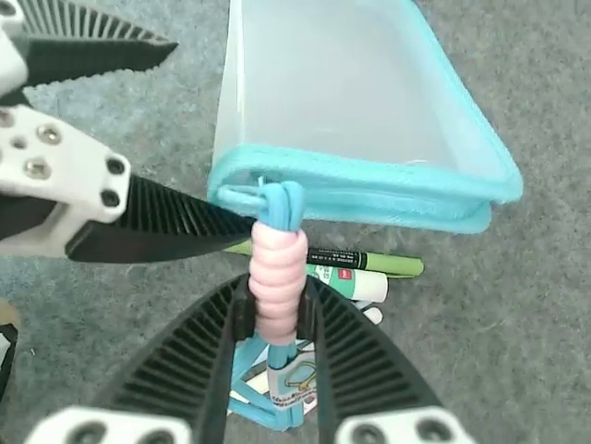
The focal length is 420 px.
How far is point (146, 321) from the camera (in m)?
0.276
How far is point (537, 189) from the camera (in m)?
0.313
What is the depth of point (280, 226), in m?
0.122
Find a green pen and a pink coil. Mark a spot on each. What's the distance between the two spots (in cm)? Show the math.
Green pen: pixel (397, 267), depth ≈ 28.8 cm
Pink coil: pixel (278, 261), depth ≈ 12.2 cm
Difference across the image ≈ 8.0 cm
Depth difference = 28.8 − 12.2 = 16.6 cm
Total distance = √(difference across the image² + depth difference²) = √(8.0² + 16.6²) = 18.4 cm
